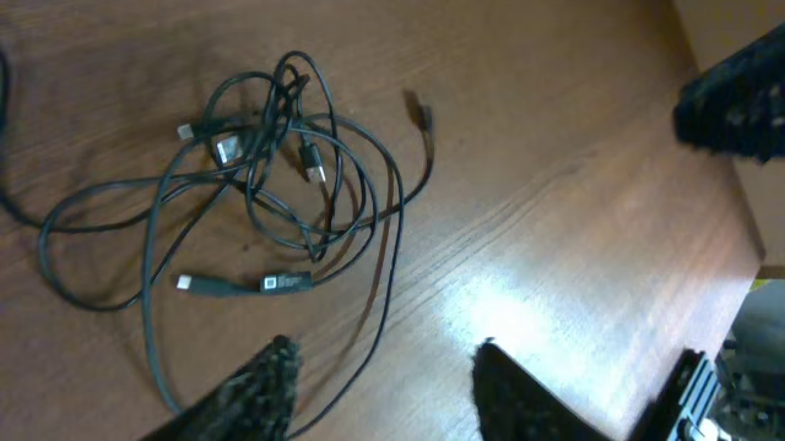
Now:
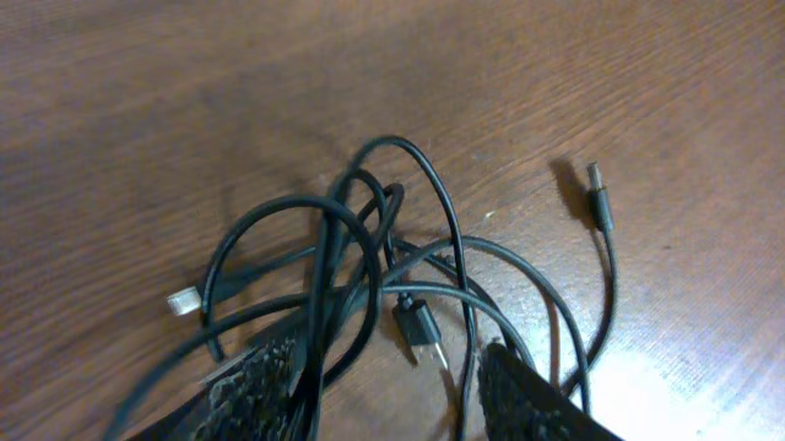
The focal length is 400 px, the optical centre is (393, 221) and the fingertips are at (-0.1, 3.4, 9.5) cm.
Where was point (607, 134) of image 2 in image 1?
[429, 72]
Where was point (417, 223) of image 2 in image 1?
[306, 107]
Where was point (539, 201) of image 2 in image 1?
[384, 106]
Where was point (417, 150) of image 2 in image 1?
[314, 62]
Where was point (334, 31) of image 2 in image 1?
out of view
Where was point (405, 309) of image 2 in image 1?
[305, 147]
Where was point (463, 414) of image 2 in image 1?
[333, 211]
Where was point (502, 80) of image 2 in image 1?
[364, 33]
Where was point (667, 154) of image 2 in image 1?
[467, 87]
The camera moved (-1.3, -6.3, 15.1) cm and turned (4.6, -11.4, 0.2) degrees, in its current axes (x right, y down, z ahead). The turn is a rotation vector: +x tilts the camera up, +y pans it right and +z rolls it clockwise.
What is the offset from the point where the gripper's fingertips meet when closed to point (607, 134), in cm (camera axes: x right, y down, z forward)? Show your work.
Same point in image 1: (429, 72)
Lens distortion: small
With the camera's turn undone = (429, 72) rotated by (-4.6, 11.4, -0.2) degrees = (509, 103)
Shift in x = 509 − 607 = -98 px
Pixels from centre = 509 − 393 = 116 px
Depth = (focal length × move right − pixels from centre × move ahead) ÷ shift = (400 × (-1.3) − 116 × 15.1) ÷ (-98) = (-520 − 1751.6) ÷ (-98) = -2271.6 ÷ (-98) = 23.2 cm
Right of the camera ≈ 12.6 cm
Down from the camera ≈ -5.1 cm
Offset = (right, down, depth) − fingertips = (12.6, -5.1, 23.2) − (-0.1, 3.4, 9.5) = (12.7, -8.5, 13.7) cm
Between the fingers? no
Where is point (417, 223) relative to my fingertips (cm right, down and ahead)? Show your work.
Same point in image 1: (306, 107)
Lens distortion: small
With the camera's turn undone = (306, 107) rotated by (-4.6, 11.4, -0.2) degrees = (387, 143)
Shift in y = 143 − 223 = -80 px
Pixels from centre = 143 − 221 = -78 px
Depth = (focal length × move down − pixels from centre × move ahead) ÷ shift = (400 × (-6.3) − (-78) × 15.1) ÷ (-80) = (-2520 − (-1177.8)) ÷ (-80) = -1342.2 ÷ (-80) = 16.8 cm
Right of the camera = (x − centre x) × depth ÷ focal length = (417 − 393) × 16.8 ÷ 400 = 1.0 cm
Down from the camera = (y − centre y) × depth ÷ focal length = (223 − 221) × 16.8 ÷ 400 = 0.1 cm
Offset = (right, down, depth) − fingertips = (1.0, 0.1, 16.8) − (-0.1, 3.4, 9.5) = (1.1, -3.3, 7.3) cm
Between the fingers? no
